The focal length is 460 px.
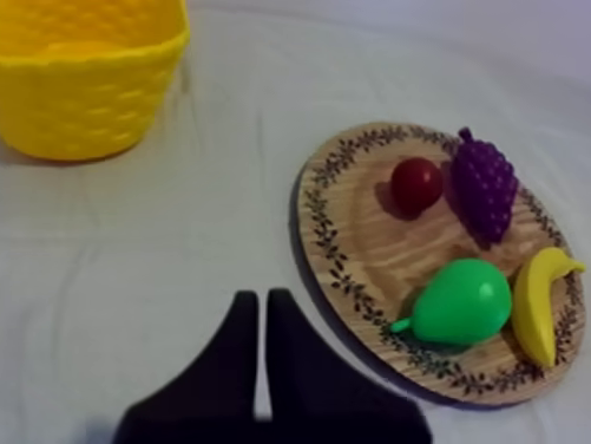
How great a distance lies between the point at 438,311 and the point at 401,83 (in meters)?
0.398

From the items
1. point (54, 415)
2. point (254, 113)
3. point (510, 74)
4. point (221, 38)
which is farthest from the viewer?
point (510, 74)

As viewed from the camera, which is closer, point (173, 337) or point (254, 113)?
point (173, 337)

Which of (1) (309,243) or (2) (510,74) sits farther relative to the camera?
(2) (510,74)

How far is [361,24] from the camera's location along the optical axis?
689mm

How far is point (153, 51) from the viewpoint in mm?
309

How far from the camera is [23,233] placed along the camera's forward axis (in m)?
0.320

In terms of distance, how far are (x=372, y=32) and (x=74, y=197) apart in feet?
1.786

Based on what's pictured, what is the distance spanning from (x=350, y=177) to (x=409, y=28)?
0.418 m

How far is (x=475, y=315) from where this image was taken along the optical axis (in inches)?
12.21

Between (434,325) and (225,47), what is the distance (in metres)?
0.444

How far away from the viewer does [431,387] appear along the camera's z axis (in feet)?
1.007

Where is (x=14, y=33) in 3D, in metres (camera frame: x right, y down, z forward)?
(-0.294, -0.203, 0.386)

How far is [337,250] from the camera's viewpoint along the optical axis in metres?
0.376

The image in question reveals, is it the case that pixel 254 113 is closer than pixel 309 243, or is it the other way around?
pixel 309 243

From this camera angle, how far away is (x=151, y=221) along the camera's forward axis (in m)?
0.362

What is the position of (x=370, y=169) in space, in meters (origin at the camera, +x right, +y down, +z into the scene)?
(0.077, -0.053, 0.461)

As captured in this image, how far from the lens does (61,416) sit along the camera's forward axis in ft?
0.791

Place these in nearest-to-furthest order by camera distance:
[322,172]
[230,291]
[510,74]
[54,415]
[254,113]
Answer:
[54,415] → [230,291] → [322,172] → [254,113] → [510,74]

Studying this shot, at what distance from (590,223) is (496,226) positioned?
0.714 feet

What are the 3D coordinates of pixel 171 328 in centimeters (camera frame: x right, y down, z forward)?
(-8.6, 7.5, 30.4)

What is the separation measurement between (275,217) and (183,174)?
0.094 metres

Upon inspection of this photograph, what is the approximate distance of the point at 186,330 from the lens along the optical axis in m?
0.307
